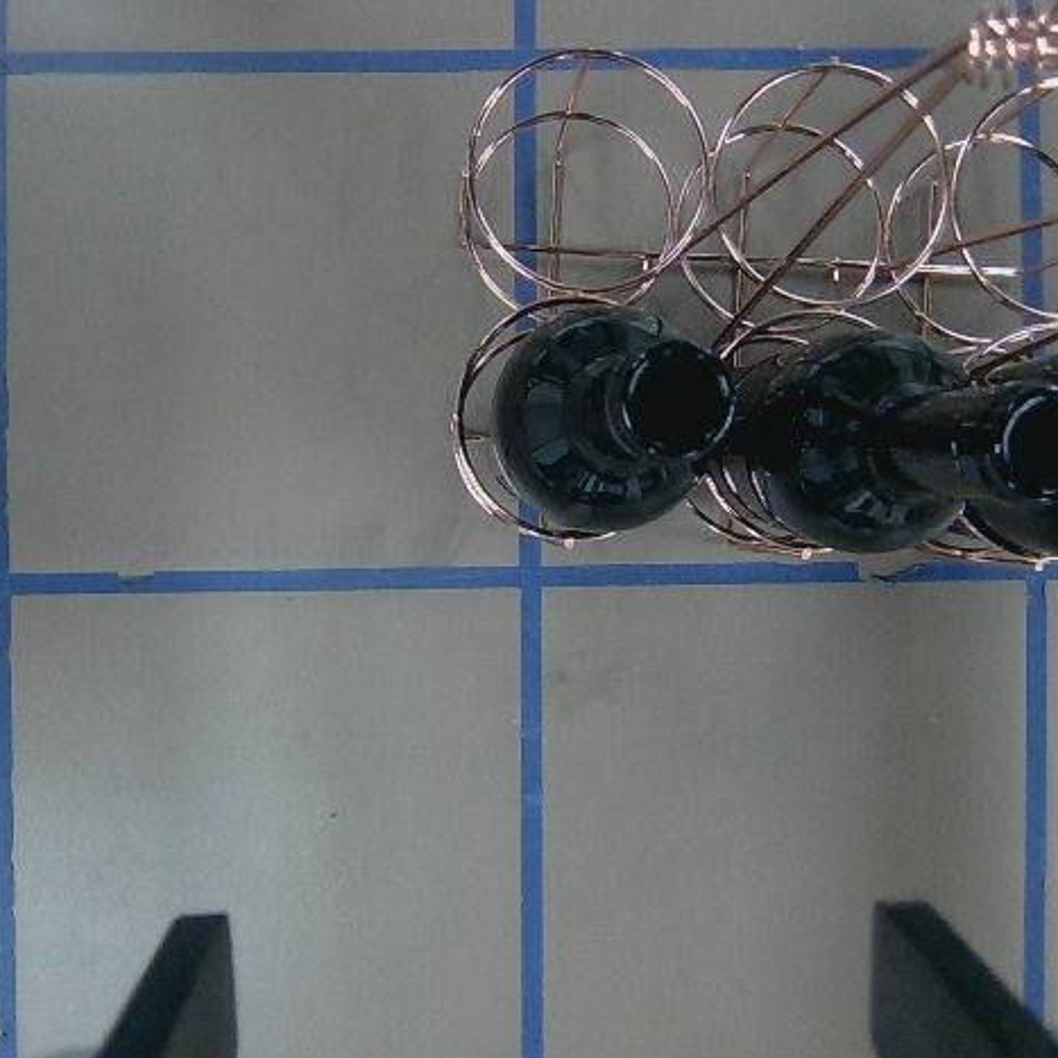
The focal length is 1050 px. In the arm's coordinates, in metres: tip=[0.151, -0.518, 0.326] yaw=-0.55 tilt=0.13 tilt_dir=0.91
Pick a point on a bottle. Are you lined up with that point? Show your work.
Bottle: pixel (866, 436)
Where the gripper would land: (486, 696)
Error right in the image ≈ 0.109 m
Error up in the image ≈ 0.094 m
Image right, in the arm's axes = (cos(yaw), sin(yaw)) = (cos(-0.55), sin(-0.55)) = (0.853, -0.523)
Image up, in the arm's axes = (-sin(yaw), cos(yaw)) = (0.523, 0.853)
Move = error right × image right + error up × image up = 0.109 × (0.853, -0.523) + 0.094 × (0.523, 0.853) = (0.142, 0.023) m
Target = tip + move = (0.151, -0.518) + (0.142, 0.023) = (0.293, -0.495) m
Length of the move = √(0.142² + 0.023²) = 0.144 m
Lined up (within 0.02 m)? 0.144 ≥ 0.02, so no
